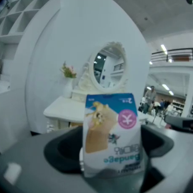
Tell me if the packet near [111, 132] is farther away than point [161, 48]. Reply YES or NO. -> NO
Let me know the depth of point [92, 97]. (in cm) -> 10.1
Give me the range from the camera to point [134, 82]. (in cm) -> 92.4
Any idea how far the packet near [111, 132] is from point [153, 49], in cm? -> 620.5
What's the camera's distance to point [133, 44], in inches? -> 29.3
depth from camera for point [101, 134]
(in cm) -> 7.6
